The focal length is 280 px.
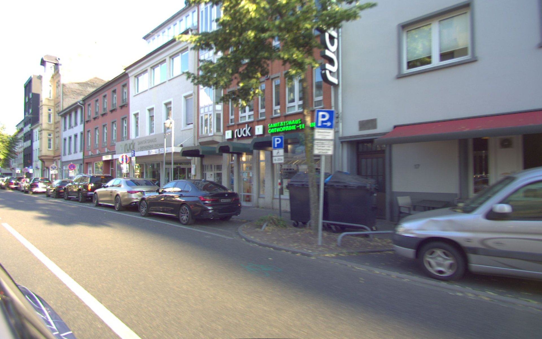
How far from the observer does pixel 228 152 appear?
13.2 meters

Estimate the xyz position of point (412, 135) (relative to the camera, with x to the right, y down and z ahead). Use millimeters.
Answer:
(3576, -788, 6920)

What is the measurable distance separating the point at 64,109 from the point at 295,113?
125ft

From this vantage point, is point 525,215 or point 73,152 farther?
point 73,152

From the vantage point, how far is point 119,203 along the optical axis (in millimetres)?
12318

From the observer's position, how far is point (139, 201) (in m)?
10.9

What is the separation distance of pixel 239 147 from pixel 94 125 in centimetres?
2325

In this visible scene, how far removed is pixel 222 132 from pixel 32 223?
8.50 metres

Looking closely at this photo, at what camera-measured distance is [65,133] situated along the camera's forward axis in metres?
36.2

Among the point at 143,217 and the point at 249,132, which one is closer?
the point at 143,217

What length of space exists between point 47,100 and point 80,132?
13786mm

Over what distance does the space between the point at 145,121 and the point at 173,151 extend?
769cm

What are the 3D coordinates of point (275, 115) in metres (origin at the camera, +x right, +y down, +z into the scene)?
(0.39, -2.28, 12.49)

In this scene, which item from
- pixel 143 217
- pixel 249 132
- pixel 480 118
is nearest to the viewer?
pixel 480 118

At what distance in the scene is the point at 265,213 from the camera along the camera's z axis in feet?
38.2

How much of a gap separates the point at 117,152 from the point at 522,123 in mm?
22628

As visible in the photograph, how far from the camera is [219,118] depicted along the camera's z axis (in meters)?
16.8

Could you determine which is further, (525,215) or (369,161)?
(369,161)

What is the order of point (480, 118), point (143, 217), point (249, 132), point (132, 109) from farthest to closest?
point (132, 109) > point (249, 132) > point (143, 217) > point (480, 118)

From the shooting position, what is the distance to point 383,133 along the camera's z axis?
8.99 meters

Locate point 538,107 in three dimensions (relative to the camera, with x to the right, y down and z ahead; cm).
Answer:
(649, -143, 672)

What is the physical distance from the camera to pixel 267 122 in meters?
12.7

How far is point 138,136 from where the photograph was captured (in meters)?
22.6
